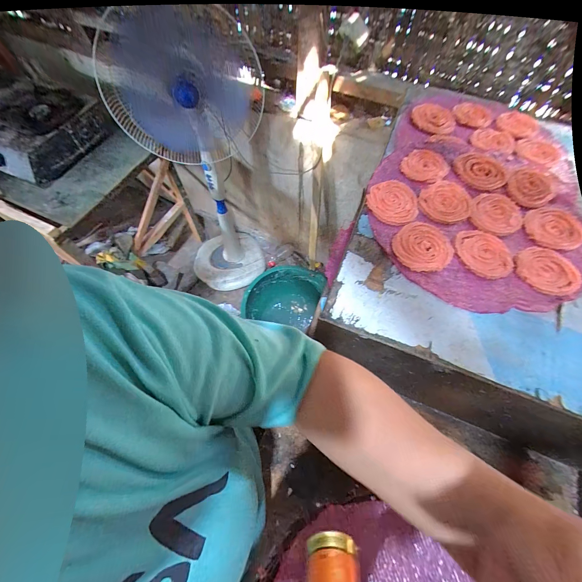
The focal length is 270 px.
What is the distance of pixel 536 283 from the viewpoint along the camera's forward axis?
378mm

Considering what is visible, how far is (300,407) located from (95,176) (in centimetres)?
110.9

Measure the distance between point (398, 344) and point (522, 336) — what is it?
0.16 meters

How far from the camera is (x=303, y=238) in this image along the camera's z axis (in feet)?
4.49

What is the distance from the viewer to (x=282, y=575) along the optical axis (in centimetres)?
26.2

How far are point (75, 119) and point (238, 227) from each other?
0.84 metres

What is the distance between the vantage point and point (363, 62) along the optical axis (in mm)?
775

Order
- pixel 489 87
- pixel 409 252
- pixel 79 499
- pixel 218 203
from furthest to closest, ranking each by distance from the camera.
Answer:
pixel 218 203
pixel 489 87
pixel 409 252
pixel 79 499

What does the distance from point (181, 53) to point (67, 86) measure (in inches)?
31.33

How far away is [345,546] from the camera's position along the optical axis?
0.604 ft

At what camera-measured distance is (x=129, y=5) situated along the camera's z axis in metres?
0.86

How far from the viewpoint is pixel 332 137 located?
941mm

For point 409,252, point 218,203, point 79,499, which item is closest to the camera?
point 79,499

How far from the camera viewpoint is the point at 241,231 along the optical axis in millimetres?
1630

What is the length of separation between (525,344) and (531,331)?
0.02 metres

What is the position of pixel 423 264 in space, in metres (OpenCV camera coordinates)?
(0.191, -0.039, 0.388)

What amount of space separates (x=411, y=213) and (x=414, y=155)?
13.2 centimetres

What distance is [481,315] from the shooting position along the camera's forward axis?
1.188ft

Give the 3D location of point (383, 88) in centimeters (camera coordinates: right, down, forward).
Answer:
(27.6, -60.7, 80.3)

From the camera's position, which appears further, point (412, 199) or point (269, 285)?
point (269, 285)

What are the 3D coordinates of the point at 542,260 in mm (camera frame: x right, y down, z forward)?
(367, -44, 392)

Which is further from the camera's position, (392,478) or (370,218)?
(370,218)

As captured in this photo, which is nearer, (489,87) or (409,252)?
(409,252)
